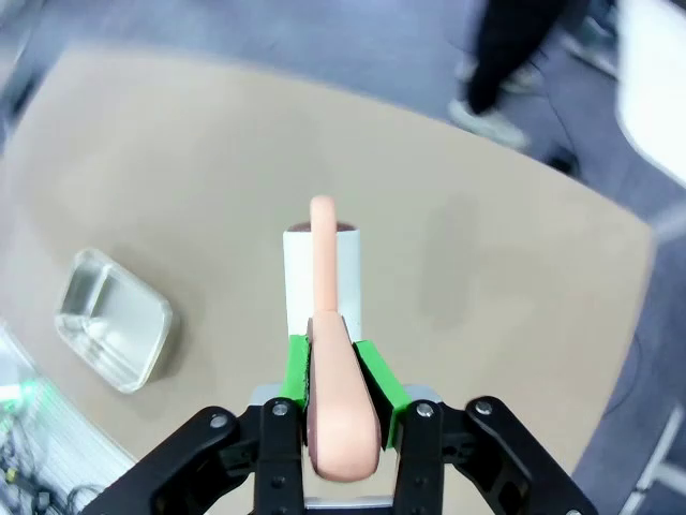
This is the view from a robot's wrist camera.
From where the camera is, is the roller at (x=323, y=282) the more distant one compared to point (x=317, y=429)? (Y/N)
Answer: Y
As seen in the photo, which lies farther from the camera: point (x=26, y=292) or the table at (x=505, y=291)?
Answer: point (x=26, y=292)
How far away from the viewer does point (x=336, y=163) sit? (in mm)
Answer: 478
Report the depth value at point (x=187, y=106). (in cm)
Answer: 53.2
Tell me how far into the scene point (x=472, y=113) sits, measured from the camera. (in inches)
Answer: 51.8
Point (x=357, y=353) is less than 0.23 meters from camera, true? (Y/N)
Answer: Y
